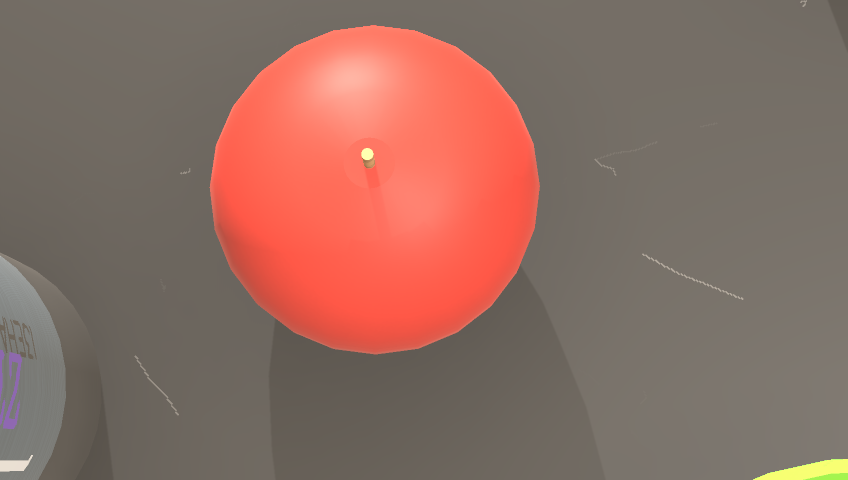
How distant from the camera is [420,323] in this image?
1.177ft

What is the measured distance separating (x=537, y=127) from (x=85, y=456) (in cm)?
14.1

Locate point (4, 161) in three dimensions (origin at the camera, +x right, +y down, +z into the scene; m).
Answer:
(-0.108, -0.020, 0.417)

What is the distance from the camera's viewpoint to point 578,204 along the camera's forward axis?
1.358 feet

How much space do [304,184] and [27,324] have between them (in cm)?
6.6

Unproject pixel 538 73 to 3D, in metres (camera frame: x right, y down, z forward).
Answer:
(0.030, -0.043, 0.419)

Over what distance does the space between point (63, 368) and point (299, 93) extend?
0.273 ft

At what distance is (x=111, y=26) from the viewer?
16.58 inches

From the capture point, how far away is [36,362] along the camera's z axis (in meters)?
0.34

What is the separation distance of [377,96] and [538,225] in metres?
0.08

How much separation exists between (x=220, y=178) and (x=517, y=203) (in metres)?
0.07

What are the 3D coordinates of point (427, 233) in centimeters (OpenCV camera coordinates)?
(0.1, -0.1, 34.6)

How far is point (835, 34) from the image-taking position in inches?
16.51

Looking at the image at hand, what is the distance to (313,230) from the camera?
34.6 cm

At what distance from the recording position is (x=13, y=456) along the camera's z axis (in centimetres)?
33.4

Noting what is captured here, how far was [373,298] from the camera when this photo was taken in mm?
350

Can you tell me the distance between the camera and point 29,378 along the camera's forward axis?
0.34 meters

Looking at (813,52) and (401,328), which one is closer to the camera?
(401,328)

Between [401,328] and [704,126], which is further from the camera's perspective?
[704,126]
